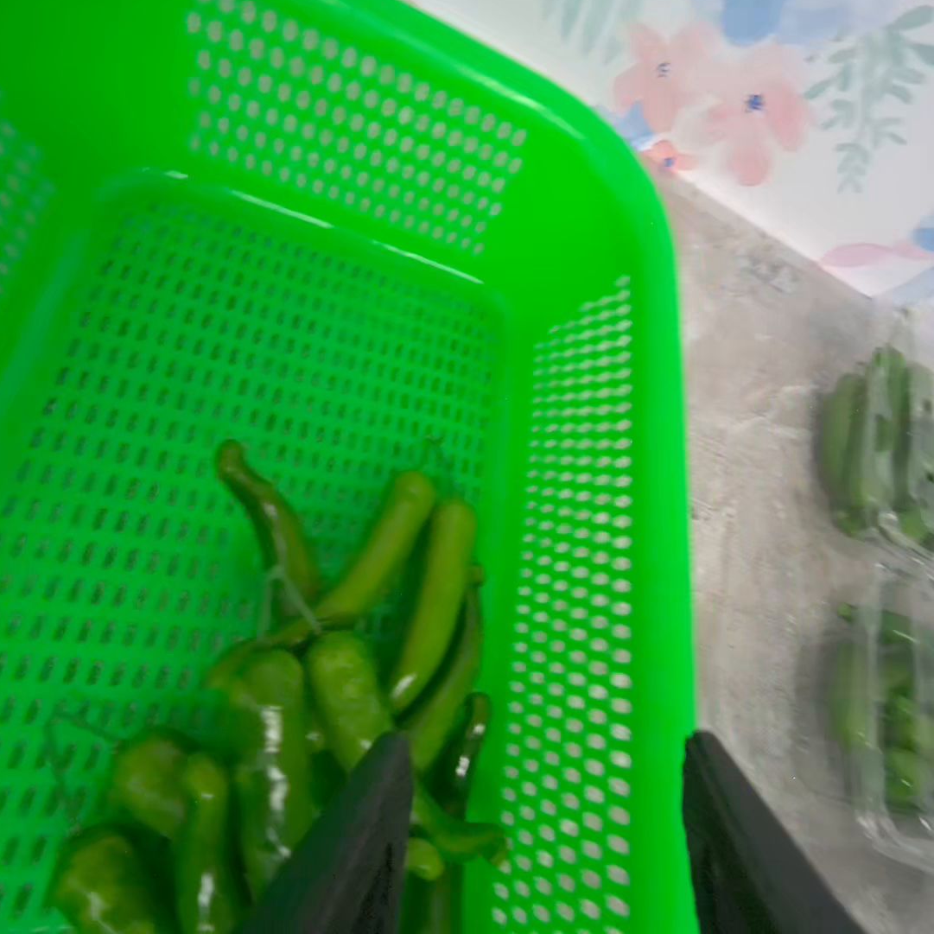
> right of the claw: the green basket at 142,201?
no
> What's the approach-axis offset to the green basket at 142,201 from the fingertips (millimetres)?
roughly 193 mm
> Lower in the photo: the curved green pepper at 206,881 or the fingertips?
the curved green pepper at 206,881
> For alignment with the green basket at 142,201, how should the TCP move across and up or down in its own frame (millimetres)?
left 168 mm; up 57 mm
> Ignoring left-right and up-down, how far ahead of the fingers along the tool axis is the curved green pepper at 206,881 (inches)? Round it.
roughly 1 in
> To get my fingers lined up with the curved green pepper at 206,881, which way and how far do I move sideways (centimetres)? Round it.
left 9 cm
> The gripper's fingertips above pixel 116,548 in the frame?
no
